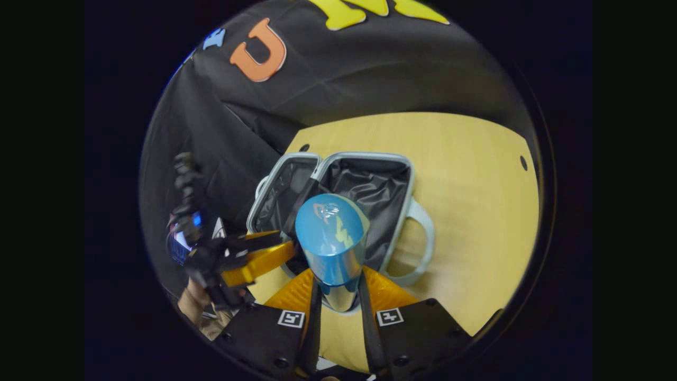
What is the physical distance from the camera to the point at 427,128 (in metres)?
0.399

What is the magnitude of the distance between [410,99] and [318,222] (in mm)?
539

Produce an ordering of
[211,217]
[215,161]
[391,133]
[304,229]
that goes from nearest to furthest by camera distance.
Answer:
[304,229]
[391,133]
[215,161]
[211,217]

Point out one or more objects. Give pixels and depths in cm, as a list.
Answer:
- blue bottle [330,238]: 7.0 cm
- light wooden table [465,174]: 28.7 cm
- open suitcase [394,159]: 29.8 cm

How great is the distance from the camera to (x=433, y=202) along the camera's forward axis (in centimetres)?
30.6

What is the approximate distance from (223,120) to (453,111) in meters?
0.911

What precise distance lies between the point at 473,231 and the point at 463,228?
0.024 m

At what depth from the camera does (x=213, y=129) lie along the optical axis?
54.0 centimetres

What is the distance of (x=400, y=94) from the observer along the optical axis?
0.411m

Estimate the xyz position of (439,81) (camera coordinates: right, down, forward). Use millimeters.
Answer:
(274, -346, 294)

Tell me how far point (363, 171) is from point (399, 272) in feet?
0.847

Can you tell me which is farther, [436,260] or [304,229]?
[436,260]

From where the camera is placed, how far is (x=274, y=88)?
461mm

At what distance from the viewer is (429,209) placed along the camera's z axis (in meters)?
0.304

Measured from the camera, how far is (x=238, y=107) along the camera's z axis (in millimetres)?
577

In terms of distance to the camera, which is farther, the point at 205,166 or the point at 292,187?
the point at 205,166

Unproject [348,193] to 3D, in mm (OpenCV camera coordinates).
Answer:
(20, 2, 380)

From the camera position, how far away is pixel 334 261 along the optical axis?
70mm
